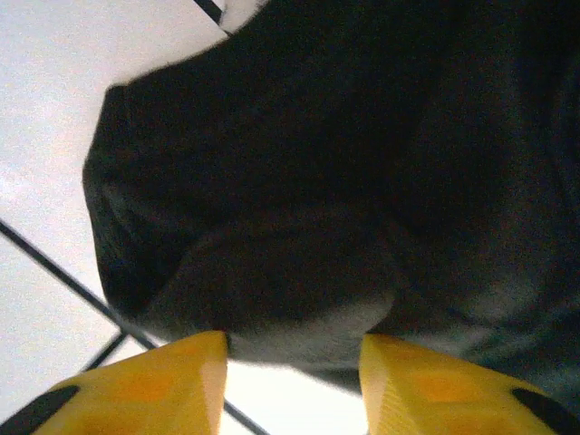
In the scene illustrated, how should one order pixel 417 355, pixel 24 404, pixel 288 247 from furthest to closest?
pixel 24 404 → pixel 288 247 → pixel 417 355

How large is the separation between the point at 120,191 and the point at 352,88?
78 millimetres

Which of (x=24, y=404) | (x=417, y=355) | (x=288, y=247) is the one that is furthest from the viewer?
(x=24, y=404)

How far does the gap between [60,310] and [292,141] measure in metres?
0.102

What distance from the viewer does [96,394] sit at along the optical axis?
6.1cm

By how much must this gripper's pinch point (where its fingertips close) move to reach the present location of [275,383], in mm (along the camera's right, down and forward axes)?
(-6, 28, 43)

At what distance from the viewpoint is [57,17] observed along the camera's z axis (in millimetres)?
110

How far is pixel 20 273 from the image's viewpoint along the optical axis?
12.4 centimetres

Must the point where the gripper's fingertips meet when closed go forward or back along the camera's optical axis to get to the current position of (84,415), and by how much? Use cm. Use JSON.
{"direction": "back", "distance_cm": 3.7}

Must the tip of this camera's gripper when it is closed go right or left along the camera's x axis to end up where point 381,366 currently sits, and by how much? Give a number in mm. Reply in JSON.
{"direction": "right", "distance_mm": 18}

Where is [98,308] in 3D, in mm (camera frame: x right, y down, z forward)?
(-68, 32, 127)

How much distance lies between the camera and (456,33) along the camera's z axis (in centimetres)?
11.0

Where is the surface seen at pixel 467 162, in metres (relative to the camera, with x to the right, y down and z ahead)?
(0.054, -0.017, 0.107)

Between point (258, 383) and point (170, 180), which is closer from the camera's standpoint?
point (170, 180)

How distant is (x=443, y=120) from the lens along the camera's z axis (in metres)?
0.110

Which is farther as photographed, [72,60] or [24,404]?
[24,404]

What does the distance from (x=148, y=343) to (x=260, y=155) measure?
0.263ft

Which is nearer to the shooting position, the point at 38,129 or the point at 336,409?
the point at 38,129

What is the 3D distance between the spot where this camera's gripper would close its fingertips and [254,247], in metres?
0.029

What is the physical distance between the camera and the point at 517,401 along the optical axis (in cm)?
6.0

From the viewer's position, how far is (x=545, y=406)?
5.9cm

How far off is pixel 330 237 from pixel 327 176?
23 mm

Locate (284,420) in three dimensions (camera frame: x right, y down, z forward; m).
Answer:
(-0.002, 0.078, 0.139)

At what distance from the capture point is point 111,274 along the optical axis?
0.114 meters

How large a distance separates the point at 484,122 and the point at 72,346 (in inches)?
6.25

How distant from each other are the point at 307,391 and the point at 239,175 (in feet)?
0.286

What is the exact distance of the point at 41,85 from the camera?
0.113 meters
